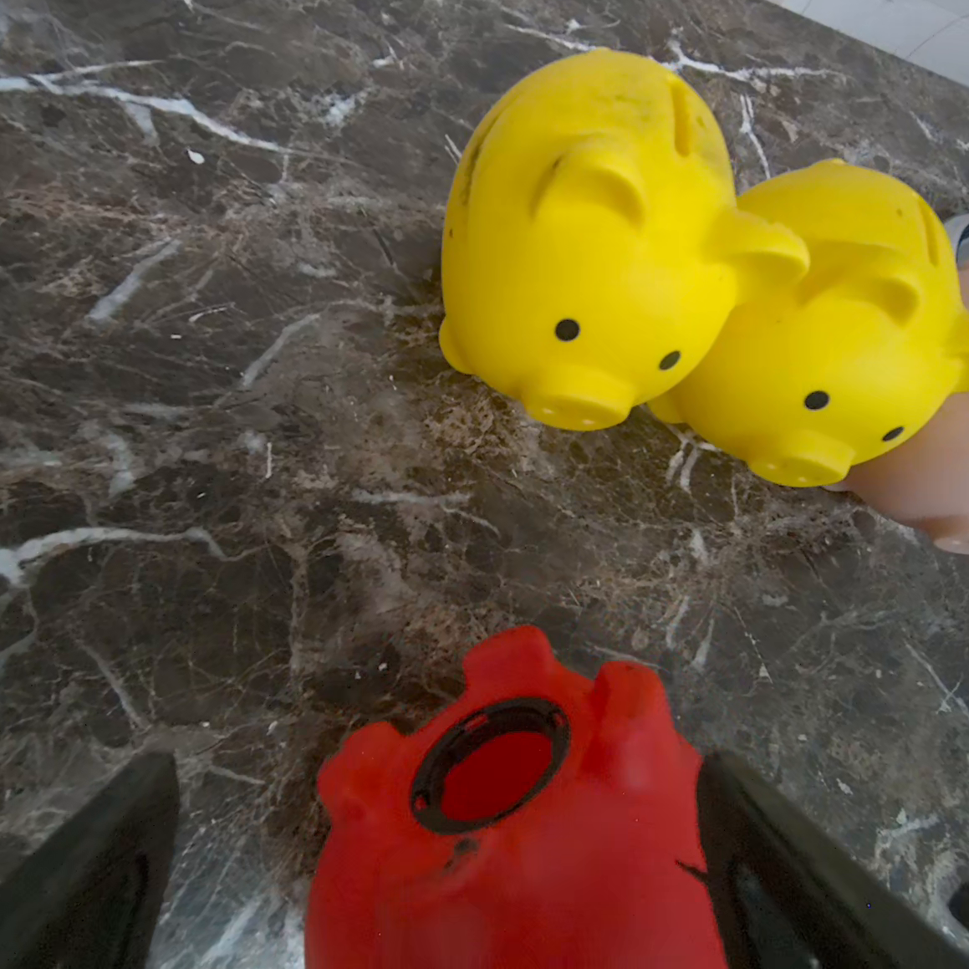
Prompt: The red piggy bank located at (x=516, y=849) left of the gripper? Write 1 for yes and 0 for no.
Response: 0

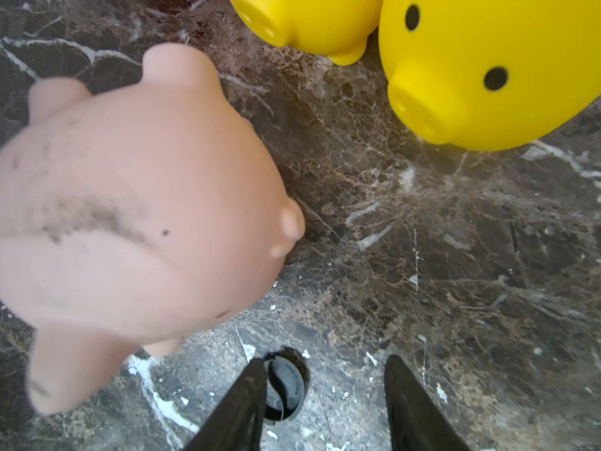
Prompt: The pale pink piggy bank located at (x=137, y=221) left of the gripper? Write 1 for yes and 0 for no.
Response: 1

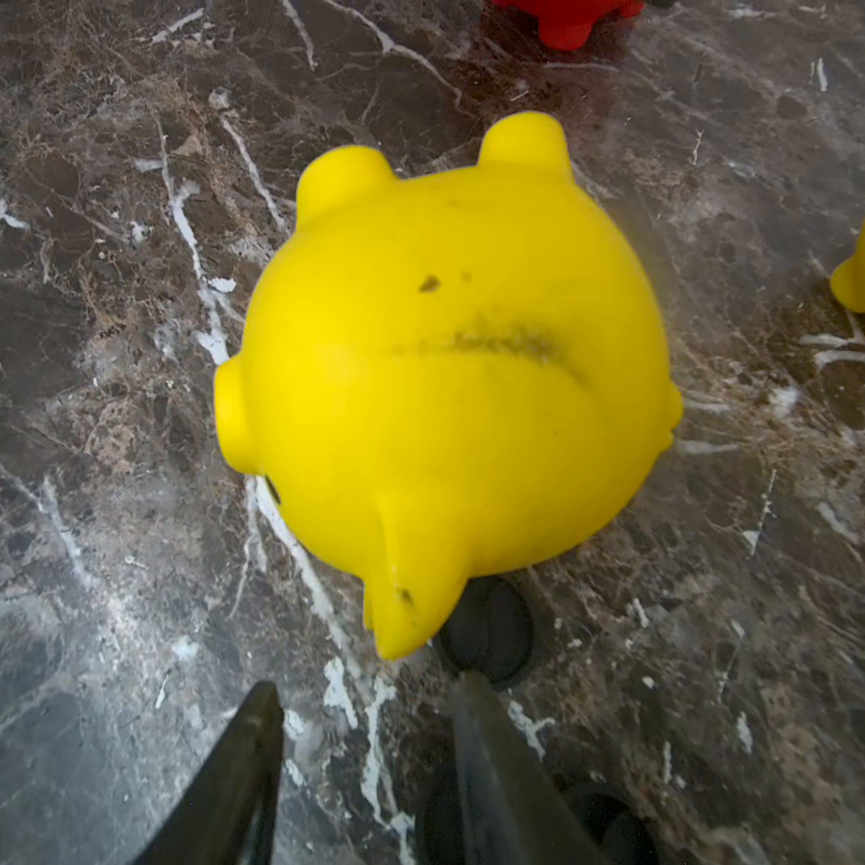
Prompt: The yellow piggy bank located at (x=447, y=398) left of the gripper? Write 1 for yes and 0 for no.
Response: 0

